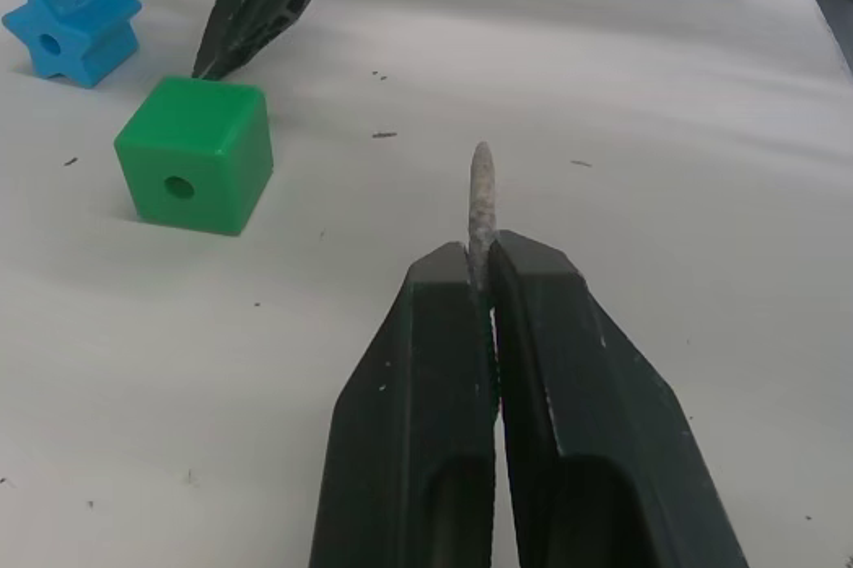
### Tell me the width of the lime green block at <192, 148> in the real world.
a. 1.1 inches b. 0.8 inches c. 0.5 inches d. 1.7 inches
d

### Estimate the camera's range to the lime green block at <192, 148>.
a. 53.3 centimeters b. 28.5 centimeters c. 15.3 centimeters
c

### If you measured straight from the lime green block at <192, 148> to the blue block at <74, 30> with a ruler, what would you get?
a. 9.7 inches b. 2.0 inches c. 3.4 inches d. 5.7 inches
c

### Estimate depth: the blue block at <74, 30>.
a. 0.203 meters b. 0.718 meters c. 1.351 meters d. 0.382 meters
a

